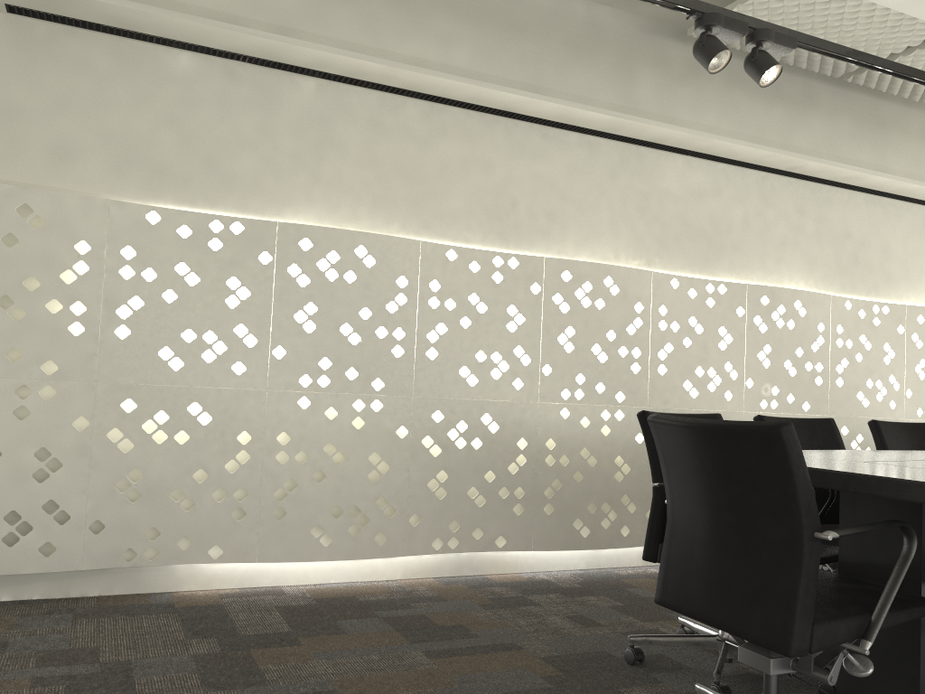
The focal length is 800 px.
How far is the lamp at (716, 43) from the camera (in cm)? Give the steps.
Edge pixels: (740, 21), (709, 72)
Actual span ≈ 19.9 cm
Apparent span = √((740 − 709)² + (72 − 21)²) = 60 px
Distance from the camera = focal length × actual span / apparent span = 800 × 19.9 / 60 = 265.3 cm
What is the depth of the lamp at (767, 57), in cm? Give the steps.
Edge pixels: (764, 28), (764, 87)
Actual span ≈ 20.4 cm
Apparent span = 87 − 28 = 59 px
Distance from the camera = focal length × actual span / apparent span = 800 × 20.4 / 59 = 276.6 cm
